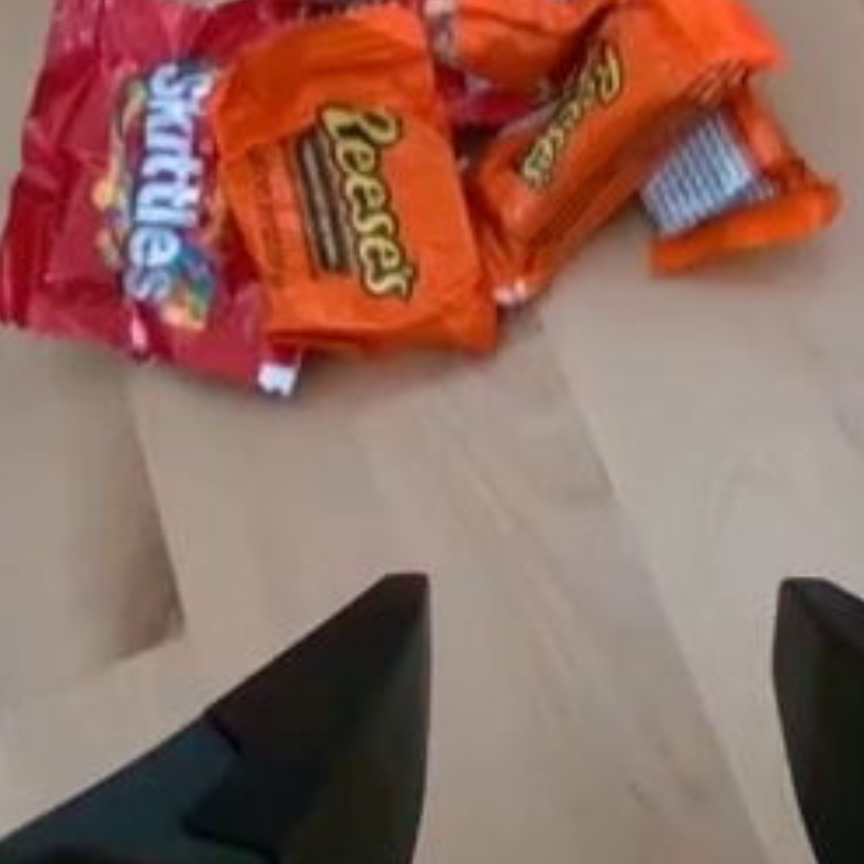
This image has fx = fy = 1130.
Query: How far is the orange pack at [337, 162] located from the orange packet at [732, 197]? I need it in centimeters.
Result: about 8.6 cm
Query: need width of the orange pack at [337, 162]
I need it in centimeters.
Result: about 4.9 cm
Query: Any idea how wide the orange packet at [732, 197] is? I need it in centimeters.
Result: about 3.7 cm
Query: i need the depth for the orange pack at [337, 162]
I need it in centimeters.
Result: about 24.7 cm
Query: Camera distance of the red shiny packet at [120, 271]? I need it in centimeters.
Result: about 25.1 cm
